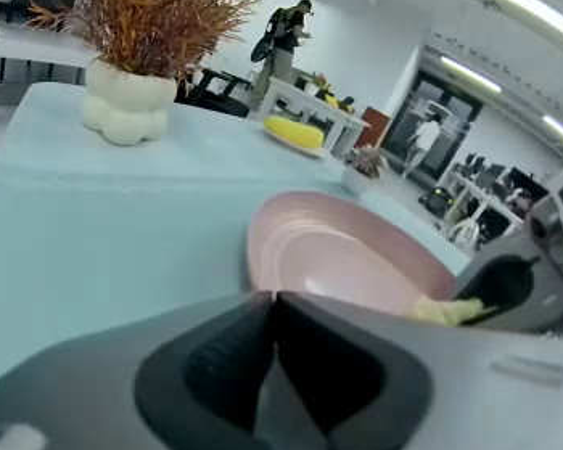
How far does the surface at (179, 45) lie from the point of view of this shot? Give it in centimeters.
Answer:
17.8cm
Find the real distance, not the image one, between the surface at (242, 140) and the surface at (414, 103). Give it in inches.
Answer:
242.8in
